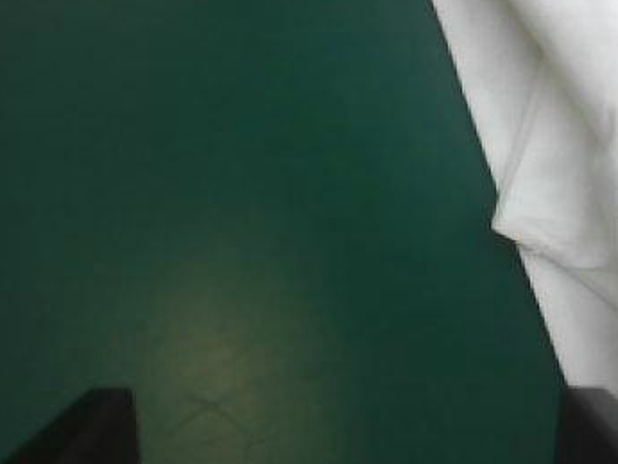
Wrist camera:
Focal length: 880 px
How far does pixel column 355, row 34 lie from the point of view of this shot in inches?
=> about 10.8 in
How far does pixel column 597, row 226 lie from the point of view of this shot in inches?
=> about 10.1 in
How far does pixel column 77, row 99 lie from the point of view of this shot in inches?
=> about 11.9 in
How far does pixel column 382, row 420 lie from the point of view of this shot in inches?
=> about 11.1 in
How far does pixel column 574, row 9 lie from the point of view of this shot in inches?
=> about 9.2 in
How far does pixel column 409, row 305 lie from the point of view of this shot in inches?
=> about 10.9 in
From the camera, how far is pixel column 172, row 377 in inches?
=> about 11.9 in
